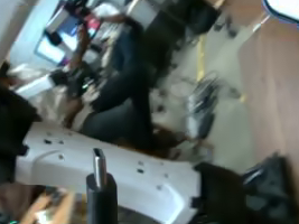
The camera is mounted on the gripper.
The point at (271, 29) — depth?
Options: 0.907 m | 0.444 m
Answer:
0.907 m
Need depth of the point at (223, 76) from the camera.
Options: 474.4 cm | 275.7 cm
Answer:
275.7 cm
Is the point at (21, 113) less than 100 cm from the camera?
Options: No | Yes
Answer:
Yes
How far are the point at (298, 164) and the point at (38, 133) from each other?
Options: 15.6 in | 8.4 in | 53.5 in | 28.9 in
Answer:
15.6 in
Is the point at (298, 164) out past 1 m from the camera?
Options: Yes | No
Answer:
No
